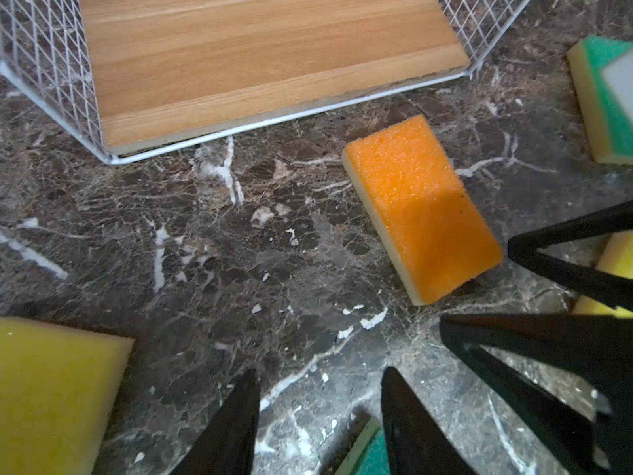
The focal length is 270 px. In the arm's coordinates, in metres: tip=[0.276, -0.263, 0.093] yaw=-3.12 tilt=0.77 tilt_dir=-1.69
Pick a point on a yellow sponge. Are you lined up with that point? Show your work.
Yellow sponge: at (34, 383)
Going straight down, the gripper lands at: (297, 354)
Error right in the picture ≈ -0.133 m
Error up in the picture ≈ -0.009 m
Picture right, in the arm's axes = (cos(yaw), sin(yaw)) = (cos(-3.12), sin(-3.12)) = (-1.000, -0.022)
Picture up, in the arm's axes = (-sin(yaw), cos(yaw)) = (0.022, -1.000)
Move = error right · picture right + error up · picture up = -0.133 · (-1.000, -0.022) + (-0.009) · (0.022, -1.000) = (0.133, 0.012) m
New position = tip + move = (0.276, -0.263) + (0.133, 0.012) = (0.409, -0.251) m
Distance to move = √(0.133² + 0.012²) = 0.134 m
Lined up (within 0.02 m)? 0.134 ≥ 0.02, so no
